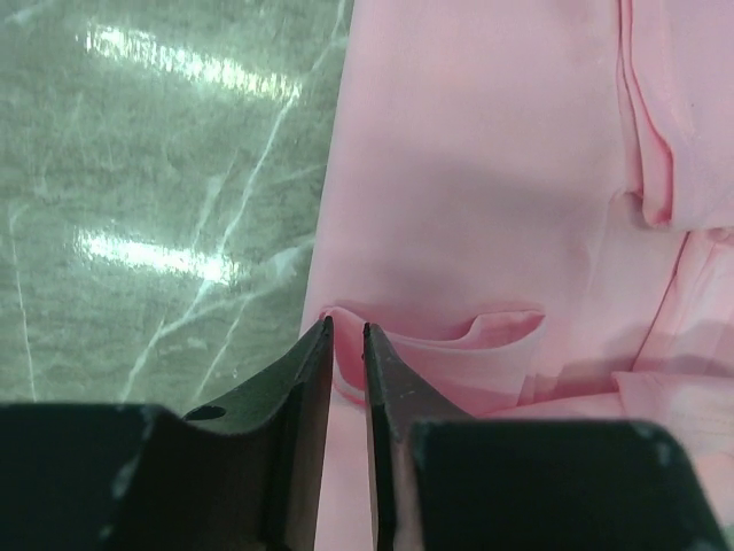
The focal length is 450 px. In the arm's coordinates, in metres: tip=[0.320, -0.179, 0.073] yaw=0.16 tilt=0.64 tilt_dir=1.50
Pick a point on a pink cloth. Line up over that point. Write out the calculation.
Pink cloth: at (525, 218)
Spot straight below the gripper: (332, 285)
Error right in the image ≈ 0.087 m
Error up in the image ≈ 0.031 m
Image right, in the arm's axes = (cos(yaw), sin(yaw)) = (cos(0.16), sin(0.16)) = (0.987, 0.159)
Image up, in the arm's axes = (-sin(yaw), cos(yaw)) = (-0.159, 0.987)
Move = error right × image right + error up × image up = 0.087 × (0.987, 0.159) + 0.031 × (-0.159, 0.987) = (0.081, 0.044) m
Target = tip + move = (0.320, -0.179) + (0.081, 0.044) = (0.401, -0.135) m
Length of the move = √(0.081² + 0.044²) = 0.092 m
Lined up already (within 0.02 m)? 0.092 ≥ 0.02, so no
